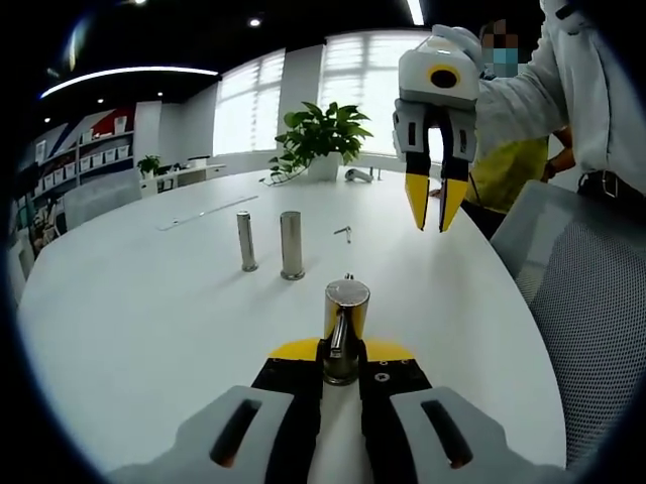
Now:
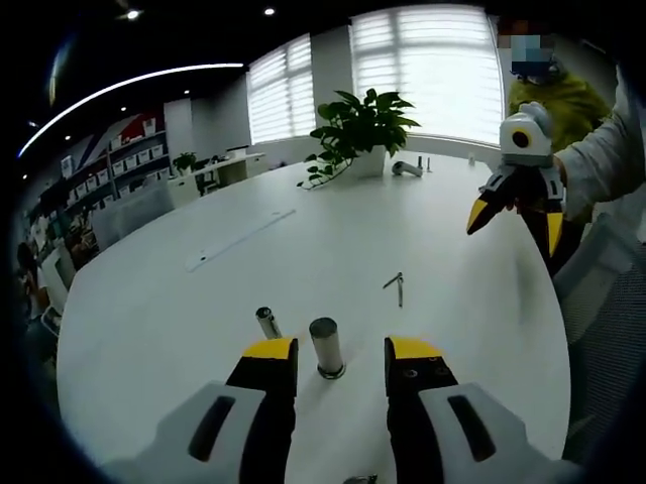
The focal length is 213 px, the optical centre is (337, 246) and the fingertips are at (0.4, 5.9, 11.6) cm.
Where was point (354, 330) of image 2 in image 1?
[311, 254]
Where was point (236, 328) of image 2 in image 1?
[202, 269]
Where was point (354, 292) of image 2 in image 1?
[311, 236]
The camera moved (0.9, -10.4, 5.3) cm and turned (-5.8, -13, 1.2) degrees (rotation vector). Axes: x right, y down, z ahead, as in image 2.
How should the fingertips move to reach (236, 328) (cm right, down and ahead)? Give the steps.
In image 1: (202, 269)
Lens distortion: too large to triangulate
Depth ≈ 21.4 cm
Right of the camera ≈ -11.7 cm
Down from the camera ≈ 9.5 cm
From the fingertips = (right, down, depth) − fingertips = (-11.7, 9.5, 21.4) − (0.4, 5.9, 11.6) = (-12.1, 3.6, 9.8) cm
Between the fingers? no
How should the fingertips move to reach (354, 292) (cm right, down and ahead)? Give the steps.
In image 1: (311, 236)
Lens distortion: small
With the camera's turn undone = (311, 236) rotated by (5.8, 13, -1.2) degrees = (359, 214)
Shift in y = 214 − 292 = -78 px
Pixels from centre = 214 − 246 = -32 px
Depth = (focal length × move down − pixels from centre × move ahead) ÷ shift = (213 × (-10.4) − (-32) × 5.3) ÷ (-78) = (-2215.2 − (-169.6)) ÷ (-78) = -2045.6 ÷ (-78) = 26.2 cm
Right of the camera ≈ 2.2 cm
Down from the camera ≈ 5.9 cm
From the fingertips = (right, down, depth) − fingertips = (2.2, 5.9, 26.2) − (0.4, 5.9, 11.6) = (1.8, 0.0, 14.6) cm
Between the fingers? no
